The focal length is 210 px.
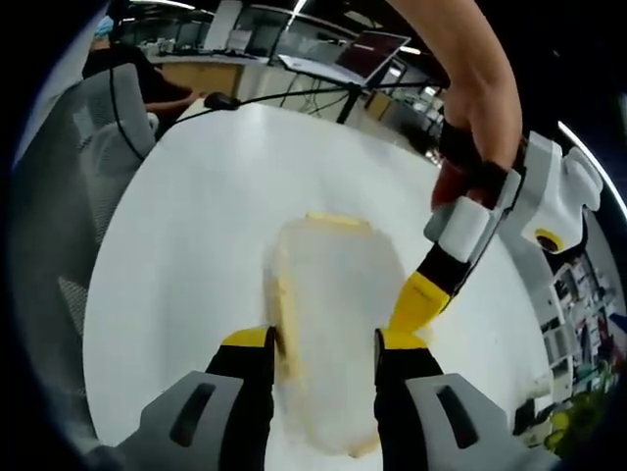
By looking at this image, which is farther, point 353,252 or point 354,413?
point 353,252

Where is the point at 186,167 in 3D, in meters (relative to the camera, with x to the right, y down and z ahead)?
(-0.197, -0.103, 0.241)

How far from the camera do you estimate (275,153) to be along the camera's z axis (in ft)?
1.116

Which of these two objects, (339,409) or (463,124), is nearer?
(463,124)

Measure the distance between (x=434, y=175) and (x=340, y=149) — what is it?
451mm

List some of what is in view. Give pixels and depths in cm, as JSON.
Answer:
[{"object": "container", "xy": [333, 334], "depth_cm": 18.7}]

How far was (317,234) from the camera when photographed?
0.259 metres

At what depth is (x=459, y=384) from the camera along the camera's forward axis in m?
0.045

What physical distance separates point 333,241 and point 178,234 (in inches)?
7.28

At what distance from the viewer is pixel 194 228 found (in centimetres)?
19.4

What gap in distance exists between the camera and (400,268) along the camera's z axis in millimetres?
282

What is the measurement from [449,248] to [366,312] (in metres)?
0.143

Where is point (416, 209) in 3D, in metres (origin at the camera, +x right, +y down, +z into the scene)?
(0.207, -0.064, 0.422)

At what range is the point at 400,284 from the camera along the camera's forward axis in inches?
10.31

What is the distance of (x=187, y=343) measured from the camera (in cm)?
12.8

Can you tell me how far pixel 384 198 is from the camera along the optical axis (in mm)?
386

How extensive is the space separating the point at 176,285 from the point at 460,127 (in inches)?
10.88

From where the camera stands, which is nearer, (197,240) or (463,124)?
(463,124)
